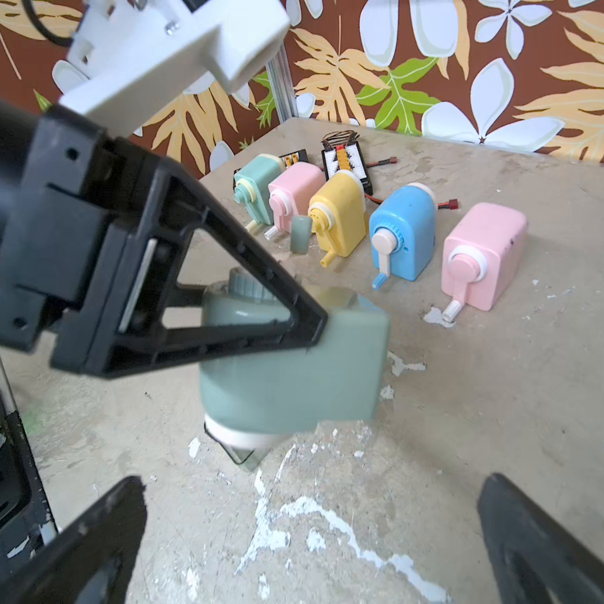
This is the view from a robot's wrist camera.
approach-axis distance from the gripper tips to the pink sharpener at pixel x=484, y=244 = 23cm
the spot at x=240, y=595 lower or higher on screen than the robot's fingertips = lower
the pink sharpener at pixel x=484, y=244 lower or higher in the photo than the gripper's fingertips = higher
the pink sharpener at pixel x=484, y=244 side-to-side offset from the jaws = 15cm to the right
